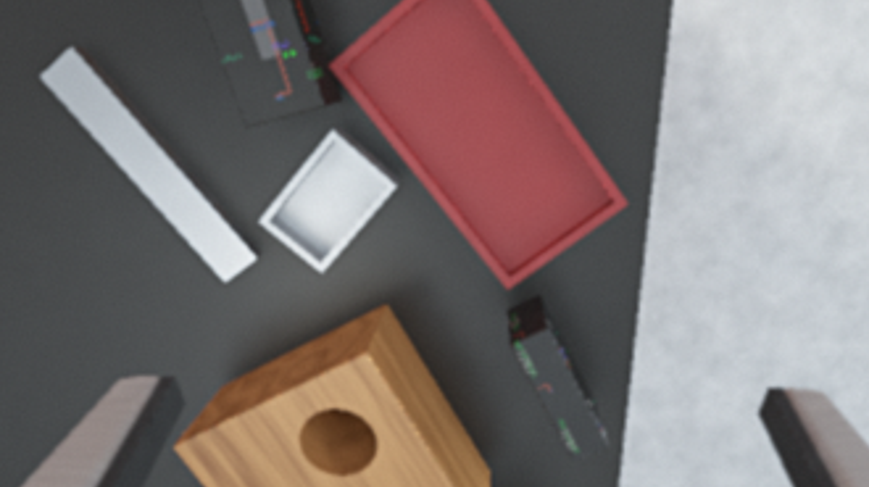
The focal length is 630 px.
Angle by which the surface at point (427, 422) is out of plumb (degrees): 1
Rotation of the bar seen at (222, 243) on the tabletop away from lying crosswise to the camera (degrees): 53
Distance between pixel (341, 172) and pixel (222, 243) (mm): 89
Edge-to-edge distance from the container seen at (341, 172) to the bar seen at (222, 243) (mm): 22
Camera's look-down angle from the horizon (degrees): 74
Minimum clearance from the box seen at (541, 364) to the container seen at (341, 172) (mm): 109
